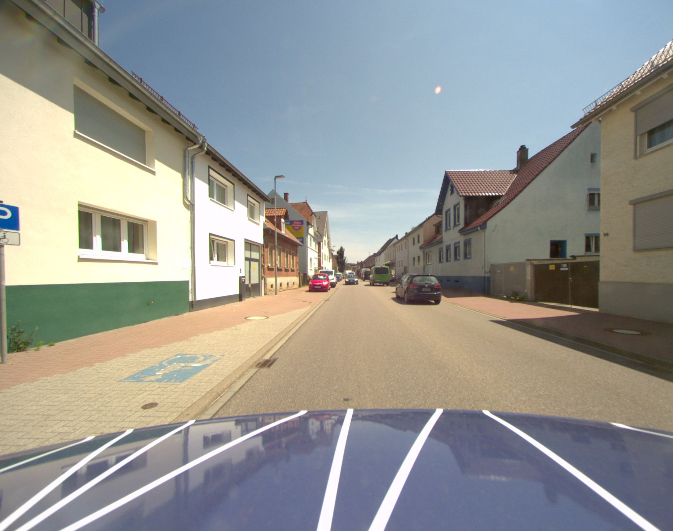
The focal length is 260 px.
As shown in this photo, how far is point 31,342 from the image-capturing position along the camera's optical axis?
17.5 ft

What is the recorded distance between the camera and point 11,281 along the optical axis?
16.9 ft

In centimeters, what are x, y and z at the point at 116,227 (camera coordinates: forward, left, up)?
(792, 621, 106)

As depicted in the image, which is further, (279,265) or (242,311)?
(279,265)

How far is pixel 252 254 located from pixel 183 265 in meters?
6.63

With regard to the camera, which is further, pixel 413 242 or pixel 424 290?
pixel 413 242

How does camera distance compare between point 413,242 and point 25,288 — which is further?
point 413,242

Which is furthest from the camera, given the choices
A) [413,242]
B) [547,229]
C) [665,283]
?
[413,242]

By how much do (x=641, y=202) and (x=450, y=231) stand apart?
48.2 ft

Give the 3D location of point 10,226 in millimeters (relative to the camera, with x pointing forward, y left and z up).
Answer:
(4733, 5391, 624)

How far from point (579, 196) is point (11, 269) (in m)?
23.6

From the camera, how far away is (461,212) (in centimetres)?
1959

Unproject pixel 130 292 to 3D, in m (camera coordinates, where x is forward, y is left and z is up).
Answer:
(7.49, 5.58, -0.75)

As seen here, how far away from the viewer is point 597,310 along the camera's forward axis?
8.64m

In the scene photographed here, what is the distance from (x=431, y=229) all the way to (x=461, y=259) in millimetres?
11442

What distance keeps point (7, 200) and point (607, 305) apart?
15215 millimetres

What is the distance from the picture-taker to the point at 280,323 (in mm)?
8904

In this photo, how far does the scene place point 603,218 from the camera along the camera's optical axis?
27.3 ft

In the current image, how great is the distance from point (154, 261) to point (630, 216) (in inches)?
569

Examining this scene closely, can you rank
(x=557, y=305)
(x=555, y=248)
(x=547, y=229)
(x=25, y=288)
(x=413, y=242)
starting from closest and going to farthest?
1. (x=25, y=288)
2. (x=557, y=305)
3. (x=547, y=229)
4. (x=555, y=248)
5. (x=413, y=242)

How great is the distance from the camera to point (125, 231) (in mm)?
8144

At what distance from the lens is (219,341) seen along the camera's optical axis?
6581 millimetres

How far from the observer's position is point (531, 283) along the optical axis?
1195 cm
